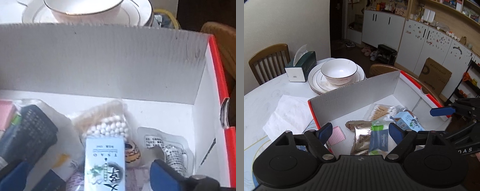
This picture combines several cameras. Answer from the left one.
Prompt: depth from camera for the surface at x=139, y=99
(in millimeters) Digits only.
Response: 344

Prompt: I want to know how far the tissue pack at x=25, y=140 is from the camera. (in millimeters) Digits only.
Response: 188

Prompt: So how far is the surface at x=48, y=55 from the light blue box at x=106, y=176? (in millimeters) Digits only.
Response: 172

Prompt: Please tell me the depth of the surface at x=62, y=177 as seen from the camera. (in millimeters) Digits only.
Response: 226

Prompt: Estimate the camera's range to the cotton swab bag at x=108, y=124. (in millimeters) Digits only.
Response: 258

